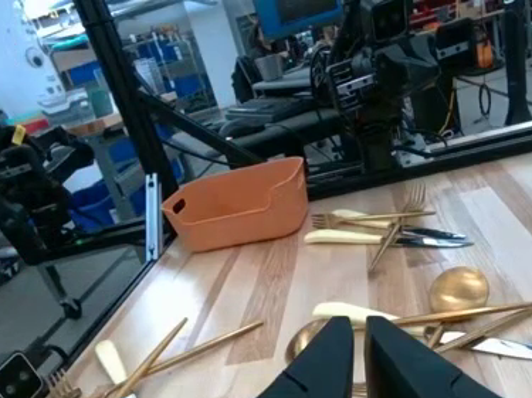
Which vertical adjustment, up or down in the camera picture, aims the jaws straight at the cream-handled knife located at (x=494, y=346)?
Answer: down
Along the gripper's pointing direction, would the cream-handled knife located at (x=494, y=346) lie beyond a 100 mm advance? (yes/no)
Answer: yes
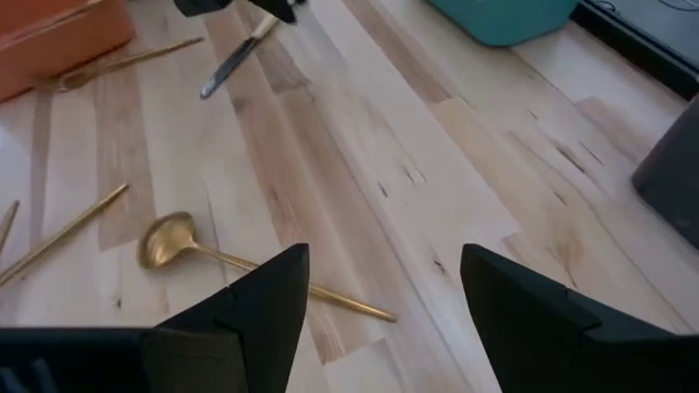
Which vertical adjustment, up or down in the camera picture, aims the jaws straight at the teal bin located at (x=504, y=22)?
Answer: up
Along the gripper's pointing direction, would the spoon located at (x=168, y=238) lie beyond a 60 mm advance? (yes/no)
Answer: yes
